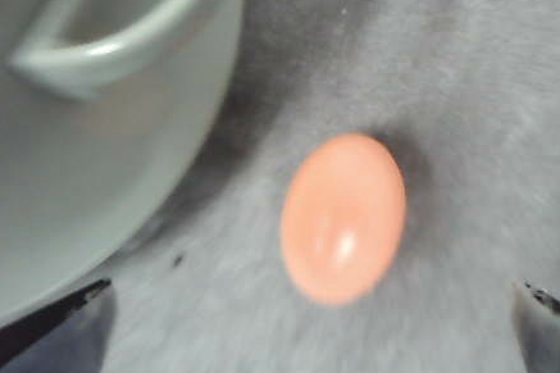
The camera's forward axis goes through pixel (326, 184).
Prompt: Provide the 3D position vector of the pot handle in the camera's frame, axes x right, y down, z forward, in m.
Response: (-0.054, -0.024, 0.123)

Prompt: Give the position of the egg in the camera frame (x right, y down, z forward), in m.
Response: (0.006, 0.009, 0.192)

